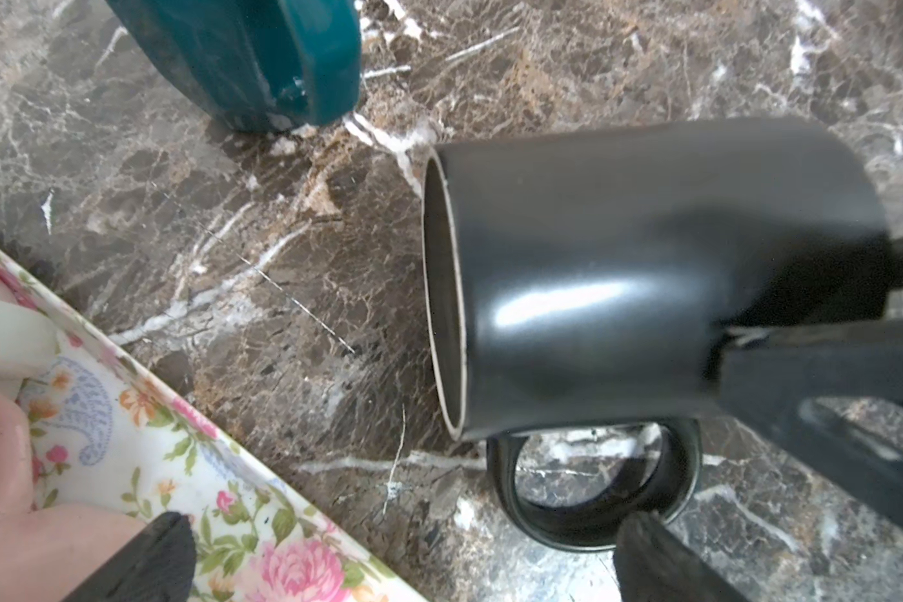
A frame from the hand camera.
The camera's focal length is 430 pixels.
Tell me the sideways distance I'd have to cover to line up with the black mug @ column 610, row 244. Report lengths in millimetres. Right: 44 millimetres.
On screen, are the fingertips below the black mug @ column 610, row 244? Yes.
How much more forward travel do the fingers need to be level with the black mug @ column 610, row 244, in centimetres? Approximately 2.5 centimetres.
